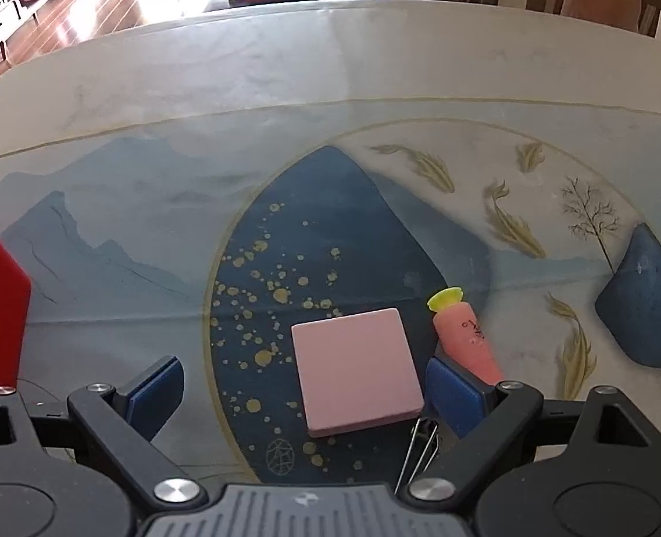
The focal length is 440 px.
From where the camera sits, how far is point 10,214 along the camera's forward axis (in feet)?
0.702

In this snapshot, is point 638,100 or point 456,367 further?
point 638,100

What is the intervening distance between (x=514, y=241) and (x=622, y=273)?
0.209ft

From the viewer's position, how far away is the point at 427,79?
0.918 feet

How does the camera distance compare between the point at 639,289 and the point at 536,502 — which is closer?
the point at 536,502

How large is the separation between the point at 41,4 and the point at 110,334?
3.589m

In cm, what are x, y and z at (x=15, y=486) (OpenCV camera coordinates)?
(-5.1, 3.7, 5.1)

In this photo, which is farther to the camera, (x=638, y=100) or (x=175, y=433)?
(x=638, y=100)

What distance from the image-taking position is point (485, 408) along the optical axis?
9.8cm

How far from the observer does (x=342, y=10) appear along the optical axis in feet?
1.148

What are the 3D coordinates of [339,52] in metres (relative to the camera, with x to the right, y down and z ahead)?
(0.009, -0.163, 0.302)

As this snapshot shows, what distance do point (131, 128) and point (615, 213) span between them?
0.995 ft

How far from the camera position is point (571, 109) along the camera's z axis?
0.267 meters

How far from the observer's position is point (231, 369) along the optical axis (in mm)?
164

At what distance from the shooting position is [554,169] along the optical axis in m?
0.229

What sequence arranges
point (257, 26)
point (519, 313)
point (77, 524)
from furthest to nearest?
point (257, 26)
point (519, 313)
point (77, 524)

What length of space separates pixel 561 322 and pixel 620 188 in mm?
115

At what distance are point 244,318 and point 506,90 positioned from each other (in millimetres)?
240

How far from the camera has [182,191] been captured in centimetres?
21.9

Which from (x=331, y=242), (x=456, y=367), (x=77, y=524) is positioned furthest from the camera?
(x=331, y=242)

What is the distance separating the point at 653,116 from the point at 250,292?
347mm

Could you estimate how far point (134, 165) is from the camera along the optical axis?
23.3 centimetres

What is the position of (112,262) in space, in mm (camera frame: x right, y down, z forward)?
(-105, -2, 193)
